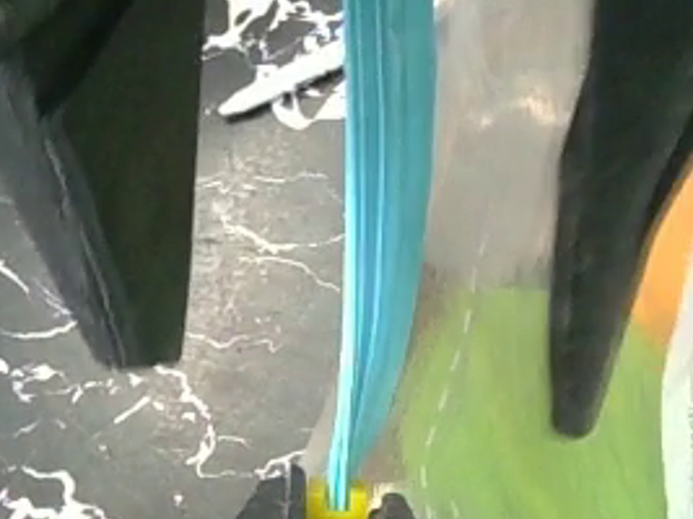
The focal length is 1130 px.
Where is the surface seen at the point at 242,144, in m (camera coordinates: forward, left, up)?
(0.463, 0.042, 0.046)

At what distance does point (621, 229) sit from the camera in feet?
0.392

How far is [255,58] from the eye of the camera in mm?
473

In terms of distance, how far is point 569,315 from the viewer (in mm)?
129

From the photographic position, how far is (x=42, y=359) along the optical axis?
1.512 feet

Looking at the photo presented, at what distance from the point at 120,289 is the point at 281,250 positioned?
0.964 feet

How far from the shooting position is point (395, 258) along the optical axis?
0.153 metres

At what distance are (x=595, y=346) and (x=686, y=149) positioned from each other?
0.088ft

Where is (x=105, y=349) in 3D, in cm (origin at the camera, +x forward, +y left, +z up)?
(15.6, 3.3, -1.3)

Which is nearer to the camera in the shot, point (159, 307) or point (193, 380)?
point (159, 307)

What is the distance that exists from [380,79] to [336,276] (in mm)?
278

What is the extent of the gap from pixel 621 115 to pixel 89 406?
0.369 m

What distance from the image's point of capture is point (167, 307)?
163 millimetres

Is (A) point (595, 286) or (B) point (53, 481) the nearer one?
(A) point (595, 286)

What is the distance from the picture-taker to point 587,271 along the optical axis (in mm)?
124

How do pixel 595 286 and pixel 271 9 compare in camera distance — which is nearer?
pixel 595 286

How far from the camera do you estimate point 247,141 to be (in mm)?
463

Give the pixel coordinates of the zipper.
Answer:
(388, 133)
